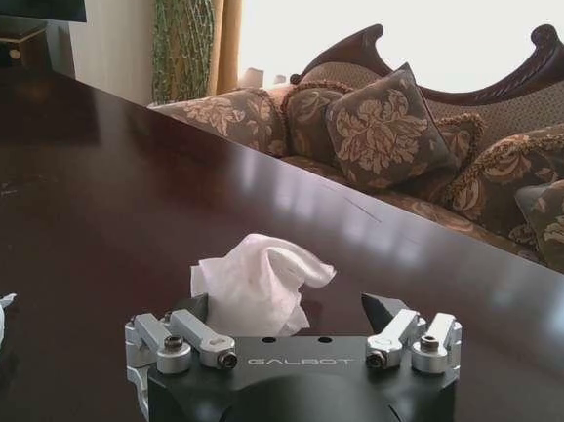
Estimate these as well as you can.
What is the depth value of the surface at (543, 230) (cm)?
98.9
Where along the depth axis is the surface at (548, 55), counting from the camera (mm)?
1235
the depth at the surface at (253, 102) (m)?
1.426
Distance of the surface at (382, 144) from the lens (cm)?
121.2
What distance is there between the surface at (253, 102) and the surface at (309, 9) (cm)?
111.6
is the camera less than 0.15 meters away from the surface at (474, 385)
No
